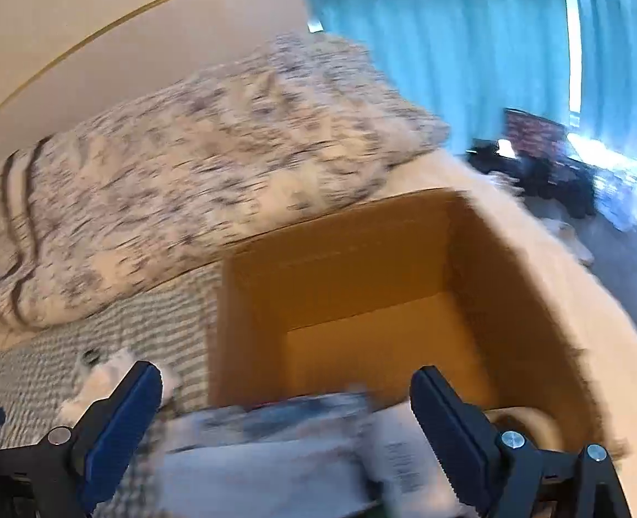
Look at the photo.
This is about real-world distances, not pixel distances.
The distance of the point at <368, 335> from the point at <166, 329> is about 30.3cm.
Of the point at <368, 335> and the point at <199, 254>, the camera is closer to the point at <368, 335>.
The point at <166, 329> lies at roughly 47.1cm from the camera.
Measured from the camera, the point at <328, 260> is 33.1cm away.
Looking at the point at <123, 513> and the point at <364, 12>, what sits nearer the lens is the point at <123, 513>.
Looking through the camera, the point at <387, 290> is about 36.7cm away.
